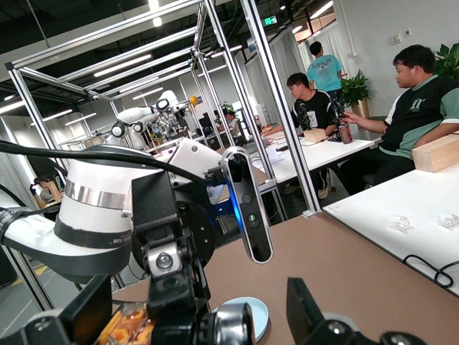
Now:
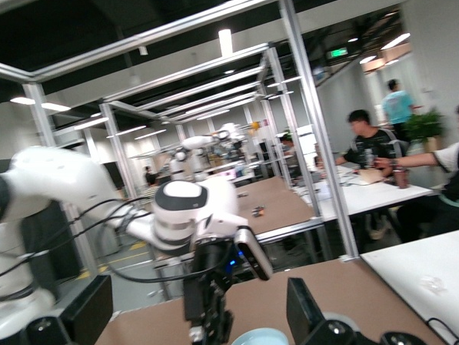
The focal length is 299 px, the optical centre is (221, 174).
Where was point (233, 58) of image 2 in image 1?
[162, 13]
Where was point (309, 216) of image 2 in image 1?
[263, 180]
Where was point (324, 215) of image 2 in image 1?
[276, 177]
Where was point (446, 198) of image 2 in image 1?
[384, 149]
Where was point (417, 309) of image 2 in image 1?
[391, 251]
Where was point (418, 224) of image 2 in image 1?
[363, 177]
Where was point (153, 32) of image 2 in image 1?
out of view
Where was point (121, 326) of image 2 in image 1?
hidden
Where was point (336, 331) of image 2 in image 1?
on the gripper
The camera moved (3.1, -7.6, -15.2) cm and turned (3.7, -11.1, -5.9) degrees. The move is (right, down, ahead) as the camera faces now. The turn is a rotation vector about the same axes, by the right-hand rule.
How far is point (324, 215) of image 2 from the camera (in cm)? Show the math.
Match in image 1: (276, 177)
Lens distortion: small
Without the rotation = (276, 177) rotated by (-3.7, 11.1, 5.9) degrees = (337, 206)
Shift in x = 337 - 324 = 13 px
Pixels from centre = 337 - 221 = 116 px
Depth = (focal length * move right - pixels from centre * move ahead) / shift = (299 * 3.1 - 116 * (-15.2)) / 13 = (926.9 - (-1763.2)) / 13 = 2690.1 / 13 = 206.9 cm
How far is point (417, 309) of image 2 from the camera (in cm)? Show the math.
Match in image 1: (391, 251)
Lens distortion: small
Without the rotation = (391, 251) rotated by (-3.7, 11.1, 5.9) degrees = (472, 308)
Shift in x = 472 - 417 = 55 px
Pixels from centre = 472 - 221 = 251 px
Depth = (focal length * move right - pixels from centre * move ahead) / shift = (299 * 3.1 - 251 * (-15.2)) / 55 = (926.9 - (-3815.2)) / 55 = 4742.1 / 55 = 86.2 cm
